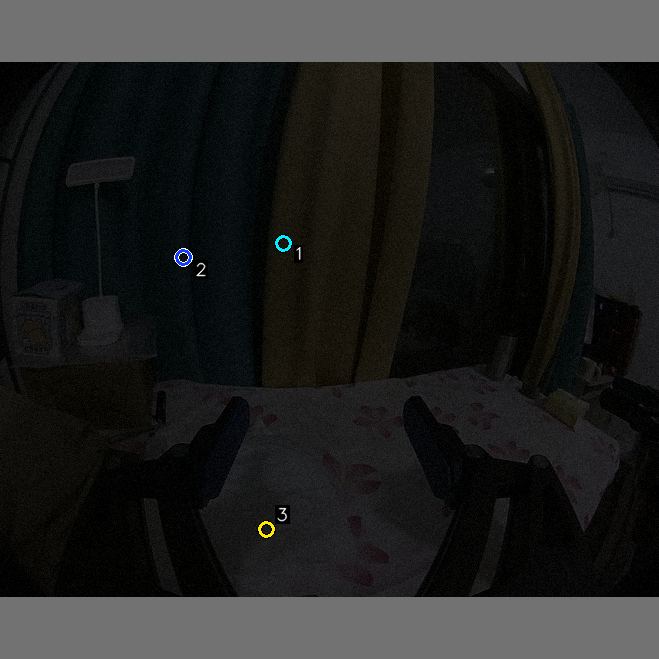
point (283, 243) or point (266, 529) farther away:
Point (283, 243)
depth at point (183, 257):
378 mm
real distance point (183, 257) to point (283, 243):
182 mm
